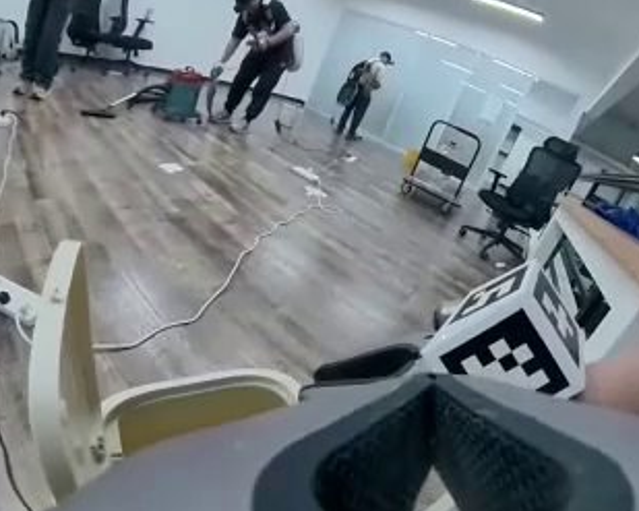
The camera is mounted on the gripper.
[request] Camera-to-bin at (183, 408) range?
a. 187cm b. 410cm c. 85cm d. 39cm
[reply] d
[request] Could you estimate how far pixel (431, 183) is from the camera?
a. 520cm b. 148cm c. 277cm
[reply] c
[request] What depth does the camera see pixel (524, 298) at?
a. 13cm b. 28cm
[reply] a
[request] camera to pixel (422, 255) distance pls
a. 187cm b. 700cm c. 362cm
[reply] a
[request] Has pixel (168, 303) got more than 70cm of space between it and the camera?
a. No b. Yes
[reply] b
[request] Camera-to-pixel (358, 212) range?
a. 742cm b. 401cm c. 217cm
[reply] c
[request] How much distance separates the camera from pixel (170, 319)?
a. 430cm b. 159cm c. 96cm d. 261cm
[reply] c
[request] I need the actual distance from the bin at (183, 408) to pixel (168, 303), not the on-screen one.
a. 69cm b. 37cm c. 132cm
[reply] a
